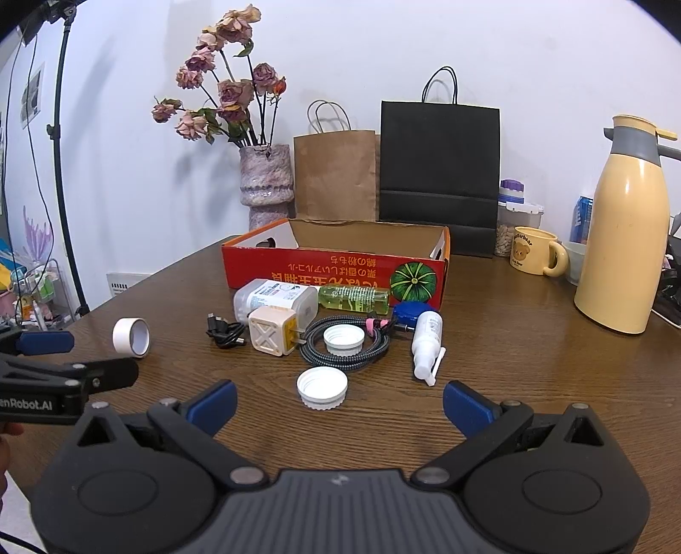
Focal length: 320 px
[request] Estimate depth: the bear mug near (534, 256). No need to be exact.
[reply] Approx. 52 cm
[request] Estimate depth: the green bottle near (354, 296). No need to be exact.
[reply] Approx. 39 cm
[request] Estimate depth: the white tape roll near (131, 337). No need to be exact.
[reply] Approx. 29 cm
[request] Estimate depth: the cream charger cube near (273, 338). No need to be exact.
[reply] Approx. 31 cm
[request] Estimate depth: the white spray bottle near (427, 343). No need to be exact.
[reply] Approx. 29 cm
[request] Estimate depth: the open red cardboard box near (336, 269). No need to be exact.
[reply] Approx. 41 cm
